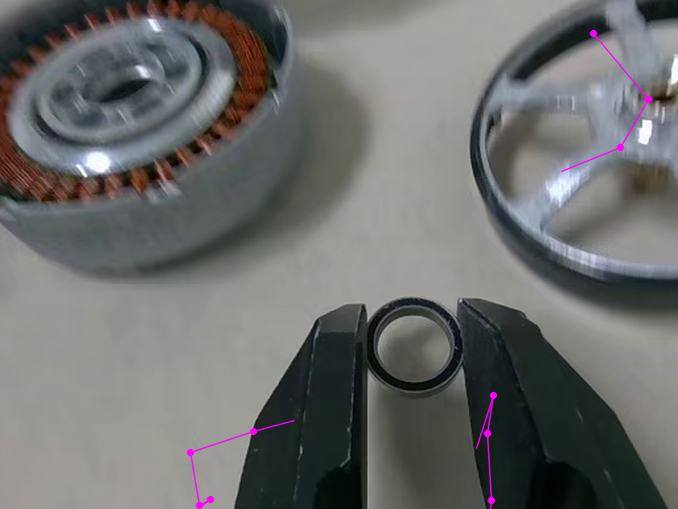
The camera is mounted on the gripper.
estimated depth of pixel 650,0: 12.3 cm.
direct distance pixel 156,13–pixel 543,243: 12.6 cm.
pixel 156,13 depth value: 15.2 cm.
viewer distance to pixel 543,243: 10.9 cm.
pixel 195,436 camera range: 11.3 cm.
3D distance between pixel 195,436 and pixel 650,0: 14.8 cm.
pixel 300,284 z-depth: 12.9 cm.
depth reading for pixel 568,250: 10.8 cm.
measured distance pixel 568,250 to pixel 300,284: 6.2 cm.
